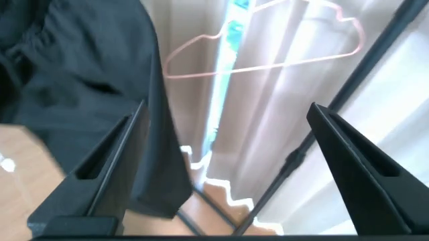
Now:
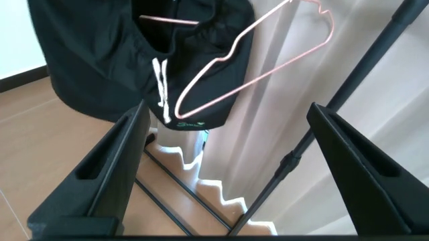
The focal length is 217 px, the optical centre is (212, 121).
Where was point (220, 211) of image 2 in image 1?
[227, 212]
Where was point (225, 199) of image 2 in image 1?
[233, 199]
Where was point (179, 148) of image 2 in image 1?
[188, 147]
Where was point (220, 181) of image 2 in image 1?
[228, 181]
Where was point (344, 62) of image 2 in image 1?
[351, 62]
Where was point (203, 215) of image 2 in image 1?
[210, 215]
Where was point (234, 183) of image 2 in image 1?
[242, 182]
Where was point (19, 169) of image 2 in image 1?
[35, 164]
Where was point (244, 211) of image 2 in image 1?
[250, 211]
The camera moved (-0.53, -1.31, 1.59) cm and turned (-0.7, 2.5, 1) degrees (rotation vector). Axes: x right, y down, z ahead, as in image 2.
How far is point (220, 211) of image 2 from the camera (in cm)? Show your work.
Same point in image 1: (227, 212)
Lens distortion: small
Corrected for the turn = (227, 212) rotated by (0.7, -2.5, -1) degrees = (219, 209)
Shift in y = 209 − 211 = -2 px, too small to triangulate
Depth ≈ 122.2 cm
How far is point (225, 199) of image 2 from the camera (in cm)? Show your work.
Same point in image 1: (233, 199)
Lens distortion: small
Corrected for the turn = (233, 199) rotated by (0.7, -2.5, -1) degrees = (225, 195)
Shift in y = 195 − 199 = -4 px, too small to triangulate
Depth ≈ 124.2 cm
